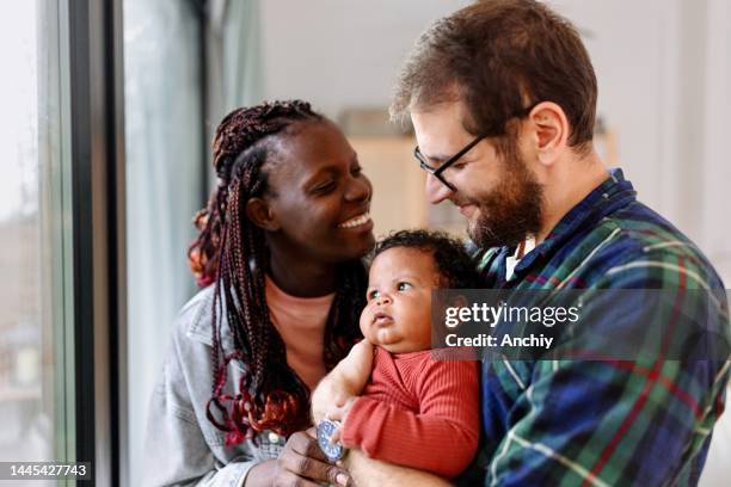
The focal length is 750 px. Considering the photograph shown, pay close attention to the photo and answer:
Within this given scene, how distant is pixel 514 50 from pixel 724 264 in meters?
3.44

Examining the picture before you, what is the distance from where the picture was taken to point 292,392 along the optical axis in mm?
1385

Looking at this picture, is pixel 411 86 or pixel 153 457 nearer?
pixel 411 86

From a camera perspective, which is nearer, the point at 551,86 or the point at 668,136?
the point at 551,86

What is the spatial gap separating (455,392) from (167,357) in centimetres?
63

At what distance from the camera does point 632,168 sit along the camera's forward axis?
455 centimetres

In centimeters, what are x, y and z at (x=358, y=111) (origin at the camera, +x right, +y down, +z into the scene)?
(-4, -77, 437)

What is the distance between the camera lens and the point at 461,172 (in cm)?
112

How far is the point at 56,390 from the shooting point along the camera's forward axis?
1.44 meters

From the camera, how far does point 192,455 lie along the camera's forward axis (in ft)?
4.59

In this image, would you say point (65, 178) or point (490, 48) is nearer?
point (490, 48)

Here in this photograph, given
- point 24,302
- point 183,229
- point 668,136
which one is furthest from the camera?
point 668,136

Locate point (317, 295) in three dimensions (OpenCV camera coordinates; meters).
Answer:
(-0.10, 0.10, 1.47)

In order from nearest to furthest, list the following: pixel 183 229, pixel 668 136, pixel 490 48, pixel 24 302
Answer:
pixel 490 48 → pixel 24 302 → pixel 183 229 → pixel 668 136

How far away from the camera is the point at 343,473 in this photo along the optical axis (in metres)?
1.19

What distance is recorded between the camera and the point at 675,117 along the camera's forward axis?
4.41 meters

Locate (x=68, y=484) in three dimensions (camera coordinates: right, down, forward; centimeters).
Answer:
(-57, 46, 143)

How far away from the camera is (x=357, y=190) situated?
139 cm

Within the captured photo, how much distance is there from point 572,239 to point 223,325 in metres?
0.71

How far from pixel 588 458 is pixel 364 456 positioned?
34 centimetres

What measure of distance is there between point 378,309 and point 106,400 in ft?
2.13

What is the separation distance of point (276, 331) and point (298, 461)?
0.28 metres

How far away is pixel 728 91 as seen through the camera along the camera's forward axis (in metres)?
4.22
